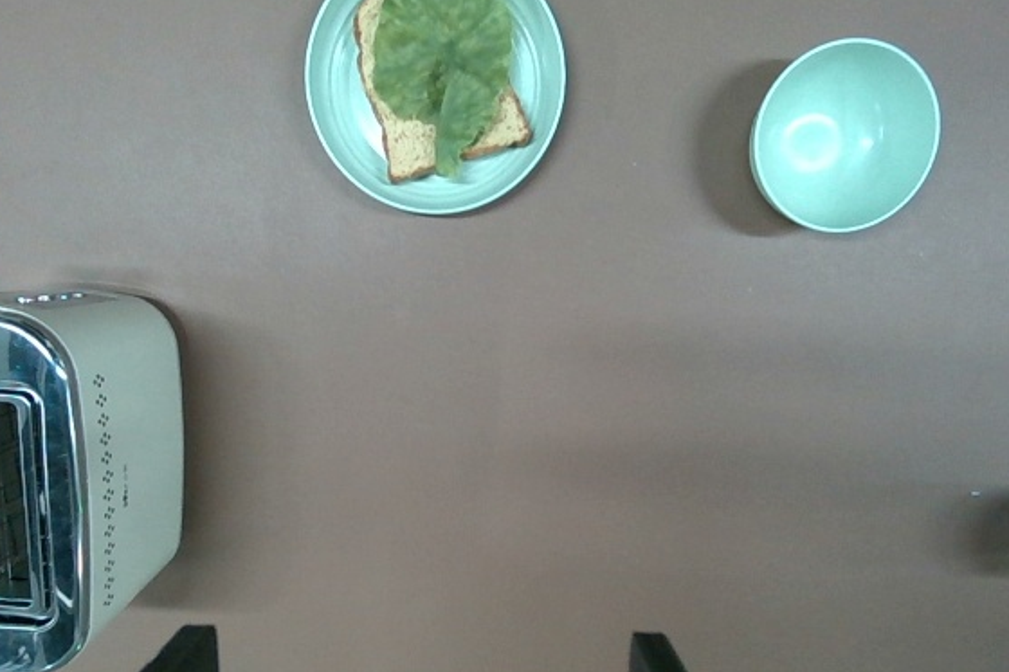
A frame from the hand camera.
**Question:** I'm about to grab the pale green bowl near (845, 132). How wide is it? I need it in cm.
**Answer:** Probably around 13.1 centimeters.

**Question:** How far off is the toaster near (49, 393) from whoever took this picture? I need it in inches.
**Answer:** Close to 16.9 inches.

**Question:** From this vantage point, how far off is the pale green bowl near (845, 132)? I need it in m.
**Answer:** I'd say 0.543 meters.

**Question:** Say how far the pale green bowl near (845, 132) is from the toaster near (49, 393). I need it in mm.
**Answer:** I'd say 603 millimeters.

